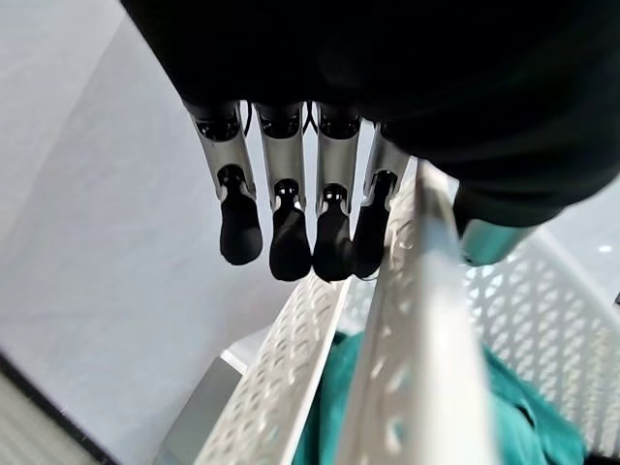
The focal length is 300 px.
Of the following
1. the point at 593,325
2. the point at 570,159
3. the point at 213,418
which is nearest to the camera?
the point at 570,159

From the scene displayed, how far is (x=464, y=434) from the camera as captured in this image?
6.2cm

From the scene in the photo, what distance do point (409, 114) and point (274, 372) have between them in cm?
13.8

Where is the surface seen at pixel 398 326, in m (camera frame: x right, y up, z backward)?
(0.024, -0.022, -0.088)

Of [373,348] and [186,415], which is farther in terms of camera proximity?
[186,415]

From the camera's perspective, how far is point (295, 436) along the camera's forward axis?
11.4 centimetres

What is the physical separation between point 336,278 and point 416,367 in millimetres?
45

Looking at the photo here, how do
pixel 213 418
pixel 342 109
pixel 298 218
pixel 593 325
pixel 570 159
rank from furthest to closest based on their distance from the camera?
pixel 213 418 > pixel 593 325 > pixel 298 218 > pixel 342 109 > pixel 570 159

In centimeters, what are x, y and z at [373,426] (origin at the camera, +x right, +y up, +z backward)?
(1.4, -4.3, -7.4)

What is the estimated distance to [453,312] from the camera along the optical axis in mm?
81

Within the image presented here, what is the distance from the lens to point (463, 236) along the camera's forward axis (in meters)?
0.105

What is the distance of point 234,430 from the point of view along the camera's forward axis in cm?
14.2

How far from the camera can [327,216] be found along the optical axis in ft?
0.369

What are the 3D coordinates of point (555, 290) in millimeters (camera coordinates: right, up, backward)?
(190, -32, -242)

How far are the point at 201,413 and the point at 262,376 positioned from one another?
196 mm

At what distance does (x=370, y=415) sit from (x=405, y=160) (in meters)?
0.084

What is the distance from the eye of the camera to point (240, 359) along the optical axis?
334mm

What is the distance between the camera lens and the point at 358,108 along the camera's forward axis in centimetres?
6.7

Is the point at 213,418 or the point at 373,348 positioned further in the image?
the point at 213,418

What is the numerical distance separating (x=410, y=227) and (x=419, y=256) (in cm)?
1.3

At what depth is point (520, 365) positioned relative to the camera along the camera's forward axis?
0.265 m

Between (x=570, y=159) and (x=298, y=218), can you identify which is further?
(x=298, y=218)

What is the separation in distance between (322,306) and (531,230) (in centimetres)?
10.8
